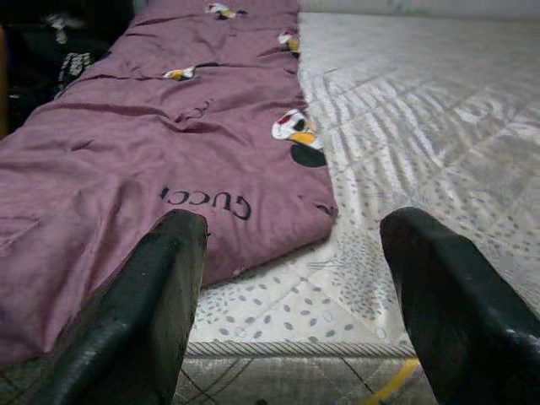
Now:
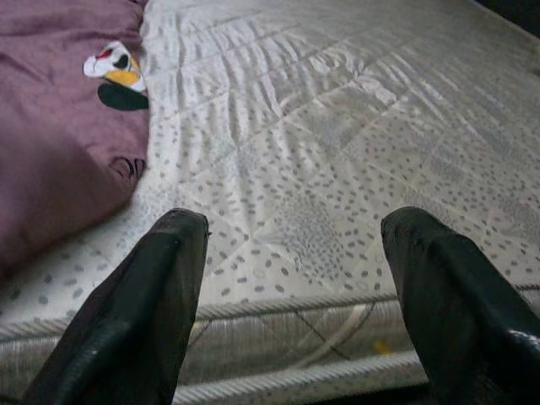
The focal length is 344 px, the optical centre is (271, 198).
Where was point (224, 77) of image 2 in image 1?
[379, 132]
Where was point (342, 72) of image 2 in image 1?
[491, 120]
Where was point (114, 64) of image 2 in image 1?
[293, 127]
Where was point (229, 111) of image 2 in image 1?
[394, 164]
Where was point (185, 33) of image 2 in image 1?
[334, 95]
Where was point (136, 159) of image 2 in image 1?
[332, 209]
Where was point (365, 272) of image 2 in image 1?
out of view
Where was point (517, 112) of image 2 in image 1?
out of view
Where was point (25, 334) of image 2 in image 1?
[285, 351]
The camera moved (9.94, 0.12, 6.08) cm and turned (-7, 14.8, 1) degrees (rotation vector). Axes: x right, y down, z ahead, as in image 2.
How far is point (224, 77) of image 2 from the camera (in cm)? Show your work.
In image 1: (379, 132)
Lens distortion: small
Without the rotation = (379, 132) rotated by (7, -14.8, -1) degrees = (287, 90)
Disparity in x = 287 - 224 = 63 px
Pixels from centre = 287 - 271 = 16 px
Depth = (focal length * move right - pixels from centre * move ahead) / disparity = (344 * 9.94 - 16 * 6.08) / 63 = (3419.36 - 97.28) / 63 = 3322.08 / 63 = 52.7 cm
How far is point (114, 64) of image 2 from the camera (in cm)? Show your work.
In image 1: (293, 127)
Lens distortion: small
Without the rotation = (293, 127) rotated by (7, -14.8, -1) degrees = (201, 80)
Disparity in x = 201 - 114 = 87 px
Pixels from centre = 201 - 271 = -70 px
Depth = (focal length * move right - pixels from centre * move ahead) / disparity = (344 * 9.94 - (-70) * 6.08) / 87 = (3419.36 - (-425.6)) / 87 = 3844.96 / 87 = 44.2 cm
